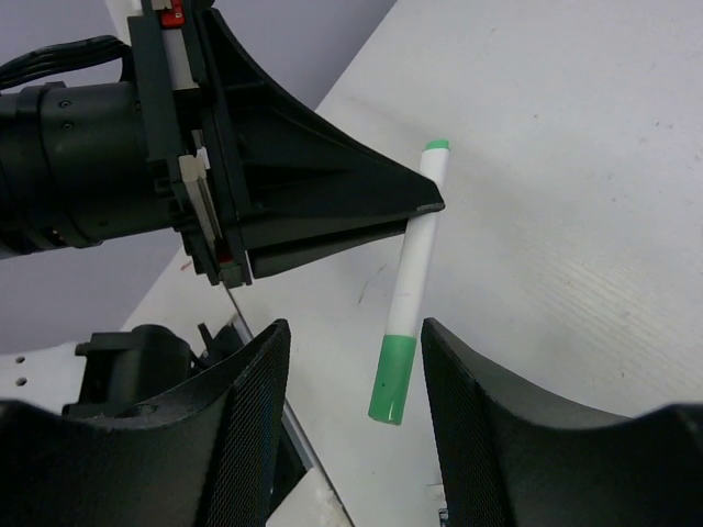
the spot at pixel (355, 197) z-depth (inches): 6.2
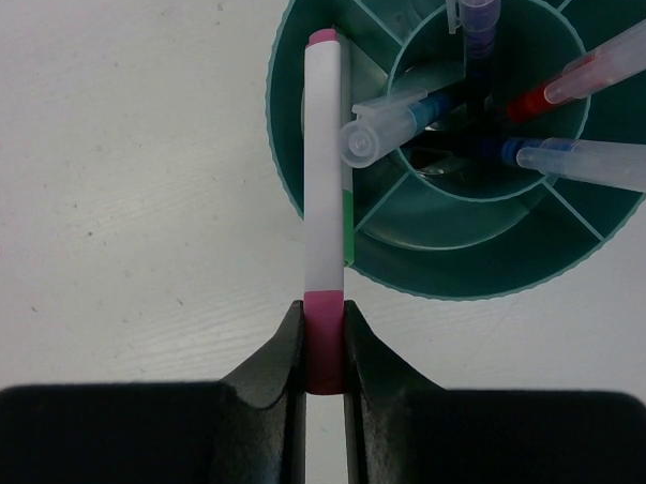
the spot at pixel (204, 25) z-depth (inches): 9.5
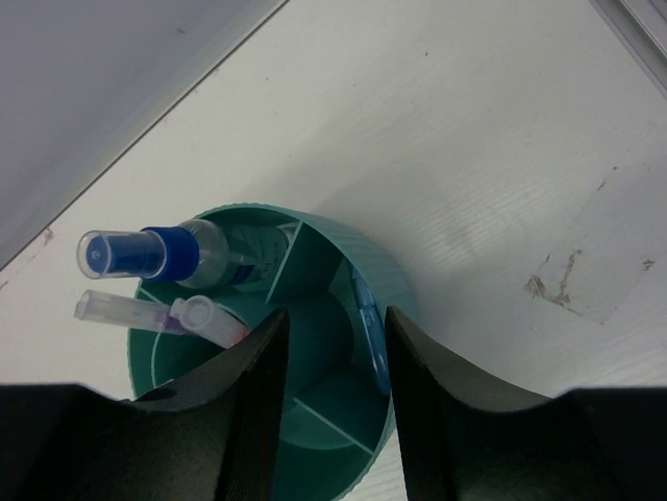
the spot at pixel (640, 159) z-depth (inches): 8.5
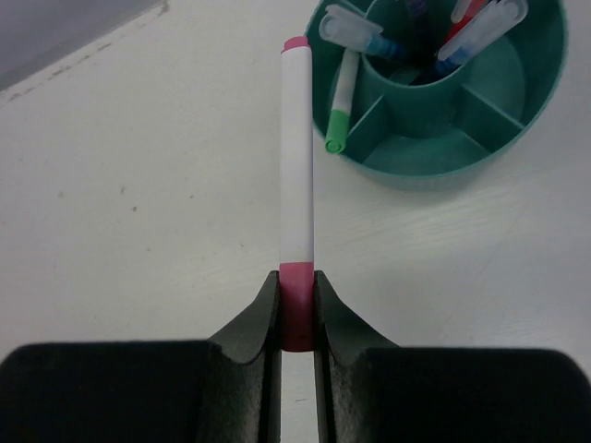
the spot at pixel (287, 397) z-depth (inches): 12.6
